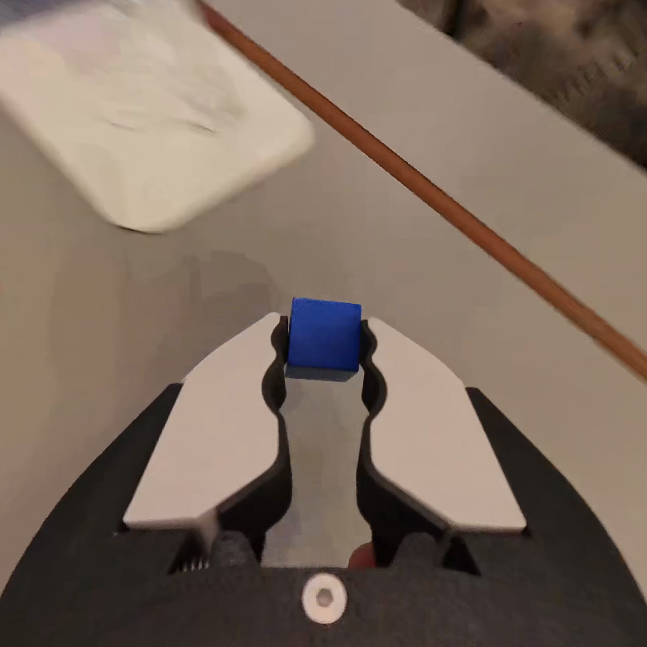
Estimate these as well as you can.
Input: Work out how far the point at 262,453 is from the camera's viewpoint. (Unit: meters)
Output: I'd say 0.074 meters.
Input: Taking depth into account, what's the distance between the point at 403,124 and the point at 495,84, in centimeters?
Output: I'd say 11.3 centimeters.
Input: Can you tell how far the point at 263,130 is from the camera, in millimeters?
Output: I'd say 293 millimeters.
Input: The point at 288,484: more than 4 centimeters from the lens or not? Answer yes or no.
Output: Yes.
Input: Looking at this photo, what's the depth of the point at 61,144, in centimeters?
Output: Estimated at 26.8 centimeters.
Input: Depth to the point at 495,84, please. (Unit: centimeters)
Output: I'd say 35.3 centimeters.
